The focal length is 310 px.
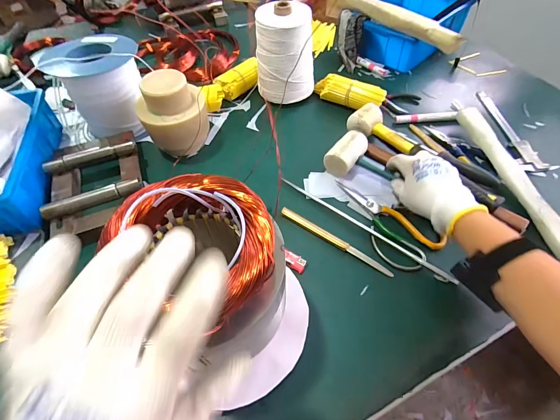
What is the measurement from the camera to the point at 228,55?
75.7 centimetres

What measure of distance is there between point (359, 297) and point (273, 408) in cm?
16.5

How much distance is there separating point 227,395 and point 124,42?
0.593 metres

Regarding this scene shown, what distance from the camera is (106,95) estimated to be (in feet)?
1.815

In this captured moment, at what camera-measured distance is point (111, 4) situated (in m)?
0.940

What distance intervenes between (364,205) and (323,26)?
608mm

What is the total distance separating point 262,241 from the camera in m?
0.250

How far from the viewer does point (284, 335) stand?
369mm

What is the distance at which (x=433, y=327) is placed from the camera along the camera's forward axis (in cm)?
38.8

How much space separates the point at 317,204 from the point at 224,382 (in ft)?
0.913

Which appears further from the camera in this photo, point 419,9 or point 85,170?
point 419,9

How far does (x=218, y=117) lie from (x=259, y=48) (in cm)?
15.4

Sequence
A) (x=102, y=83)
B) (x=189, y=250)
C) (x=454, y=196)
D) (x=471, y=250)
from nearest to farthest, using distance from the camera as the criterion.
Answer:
(x=189, y=250), (x=471, y=250), (x=454, y=196), (x=102, y=83)

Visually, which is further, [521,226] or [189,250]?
[521,226]

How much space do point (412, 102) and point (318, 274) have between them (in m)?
0.442

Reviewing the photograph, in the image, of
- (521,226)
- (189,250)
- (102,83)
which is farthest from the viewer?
(102,83)

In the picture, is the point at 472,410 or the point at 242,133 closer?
the point at 242,133

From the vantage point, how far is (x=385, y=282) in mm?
418

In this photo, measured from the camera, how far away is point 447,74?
706 mm

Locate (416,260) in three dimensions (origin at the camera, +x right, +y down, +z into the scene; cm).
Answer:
(19.3, 7.1, 42.9)

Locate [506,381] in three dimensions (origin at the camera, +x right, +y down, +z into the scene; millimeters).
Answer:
(769, 580, 1023)

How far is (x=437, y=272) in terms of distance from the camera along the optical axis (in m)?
0.413

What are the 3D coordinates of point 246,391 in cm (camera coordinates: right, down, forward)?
(-3.5, 19.4, 33.5)
